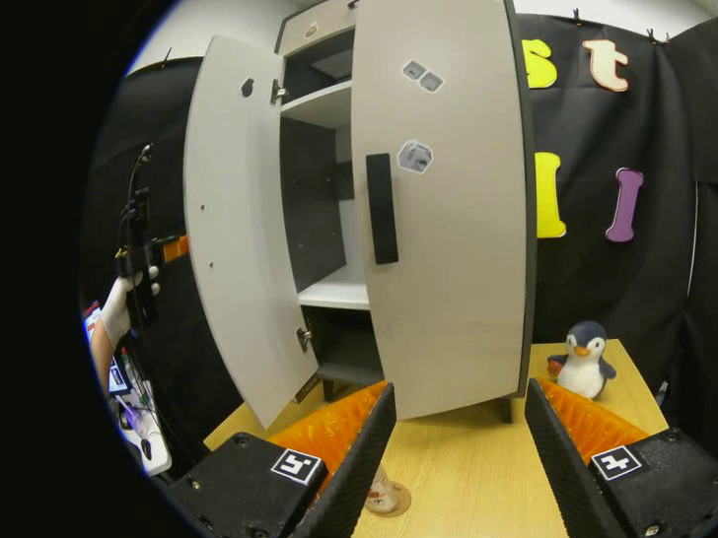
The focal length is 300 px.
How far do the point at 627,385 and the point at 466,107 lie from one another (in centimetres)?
82.8

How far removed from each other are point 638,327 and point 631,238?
41.1 centimetres

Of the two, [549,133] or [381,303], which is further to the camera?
[549,133]

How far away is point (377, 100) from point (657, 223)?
3.275ft

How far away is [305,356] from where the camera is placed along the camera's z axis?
25.32 inches

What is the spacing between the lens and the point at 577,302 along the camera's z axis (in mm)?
813

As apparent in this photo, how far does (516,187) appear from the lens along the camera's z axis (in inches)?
14.28

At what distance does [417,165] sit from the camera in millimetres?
370

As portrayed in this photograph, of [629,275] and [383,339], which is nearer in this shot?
[383,339]

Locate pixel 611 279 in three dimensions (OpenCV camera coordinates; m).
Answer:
(0.837, 0.030, 0.737)

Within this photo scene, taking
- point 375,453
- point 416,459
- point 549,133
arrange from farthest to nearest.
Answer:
point 549,133 → point 416,459 → point 375,453

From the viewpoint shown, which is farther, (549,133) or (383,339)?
(549,133)

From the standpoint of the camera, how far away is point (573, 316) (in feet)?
2.725

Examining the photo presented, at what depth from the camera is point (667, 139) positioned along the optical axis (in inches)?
18.70

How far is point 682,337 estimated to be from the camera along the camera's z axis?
0.590 m

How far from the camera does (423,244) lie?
399mm

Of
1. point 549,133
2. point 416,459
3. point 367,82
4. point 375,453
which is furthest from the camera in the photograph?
point 549,133

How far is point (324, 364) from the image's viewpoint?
68.7cm

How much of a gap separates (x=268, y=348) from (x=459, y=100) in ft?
1.905

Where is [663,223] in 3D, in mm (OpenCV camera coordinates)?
(991, -210, 586)

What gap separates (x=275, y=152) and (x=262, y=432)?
0.776m

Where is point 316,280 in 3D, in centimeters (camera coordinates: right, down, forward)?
(-10.7, 3.0, 72.2)

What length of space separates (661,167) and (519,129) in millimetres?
801
